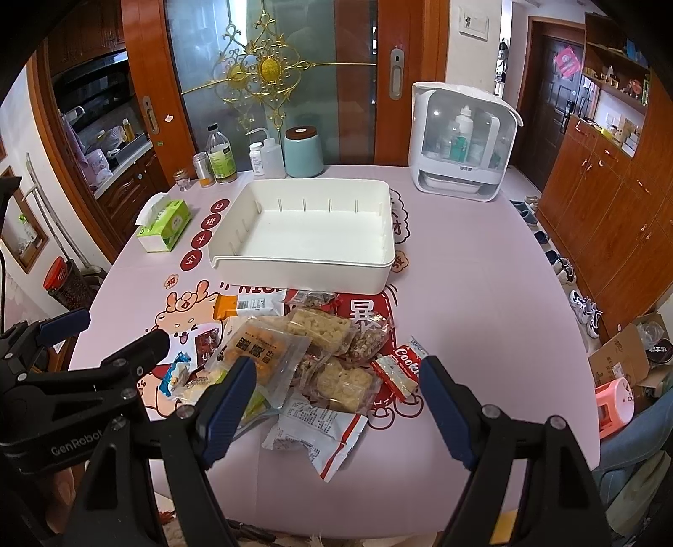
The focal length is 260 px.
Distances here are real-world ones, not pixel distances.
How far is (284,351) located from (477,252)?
43.9cm

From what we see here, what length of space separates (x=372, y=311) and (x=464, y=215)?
37.6 centimetres

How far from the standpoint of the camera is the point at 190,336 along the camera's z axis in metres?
0.393

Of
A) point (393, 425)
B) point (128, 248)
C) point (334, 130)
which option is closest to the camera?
point (393, 425)

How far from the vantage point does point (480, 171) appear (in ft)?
1.705

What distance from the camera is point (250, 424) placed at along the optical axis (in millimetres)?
308

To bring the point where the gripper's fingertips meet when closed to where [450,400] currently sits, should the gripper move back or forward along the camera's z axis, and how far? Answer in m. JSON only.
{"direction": "back", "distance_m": 0.049}

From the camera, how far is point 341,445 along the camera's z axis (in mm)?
259

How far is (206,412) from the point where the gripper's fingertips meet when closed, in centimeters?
7.3

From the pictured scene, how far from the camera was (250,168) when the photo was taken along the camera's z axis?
77.2cm

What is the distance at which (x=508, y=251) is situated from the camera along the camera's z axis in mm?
495

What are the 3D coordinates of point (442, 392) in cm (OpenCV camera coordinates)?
(4.0, 4.0, 8.7)

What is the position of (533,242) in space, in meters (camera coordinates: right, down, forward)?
(0.508, -0.122, 0.516)

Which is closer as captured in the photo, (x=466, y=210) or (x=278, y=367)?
(x=278, y=367)

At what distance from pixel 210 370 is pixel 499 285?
0.525 metres

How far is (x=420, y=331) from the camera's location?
391 mm

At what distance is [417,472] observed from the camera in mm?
262

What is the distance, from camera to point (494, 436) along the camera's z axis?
0.201 ft

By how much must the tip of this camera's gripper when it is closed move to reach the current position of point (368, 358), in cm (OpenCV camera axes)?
(4.1, 5.7, 21.1)

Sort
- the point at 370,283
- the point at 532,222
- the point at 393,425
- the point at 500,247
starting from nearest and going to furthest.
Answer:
the point at 393,425 → the point at 370,283 → the point at 500,247 → the point at 532,222

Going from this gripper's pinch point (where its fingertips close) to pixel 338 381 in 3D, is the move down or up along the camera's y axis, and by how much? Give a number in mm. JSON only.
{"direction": "down", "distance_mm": 83}

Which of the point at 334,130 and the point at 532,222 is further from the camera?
the point at 532,222

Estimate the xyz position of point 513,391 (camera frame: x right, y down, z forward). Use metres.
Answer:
(0.279, 0.161, 0.315)

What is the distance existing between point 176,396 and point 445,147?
752 millimetres

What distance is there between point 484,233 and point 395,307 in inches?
12.63

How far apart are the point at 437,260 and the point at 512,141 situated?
0.381 meters

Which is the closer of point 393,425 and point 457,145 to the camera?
point 393,425
